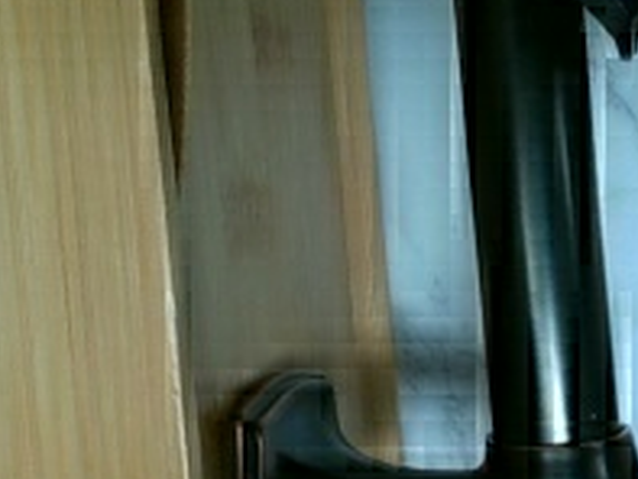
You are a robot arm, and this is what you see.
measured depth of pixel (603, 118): 9.4in
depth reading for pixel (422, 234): 9.8in
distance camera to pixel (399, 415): 9.8in
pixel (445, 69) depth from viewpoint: 9.8in
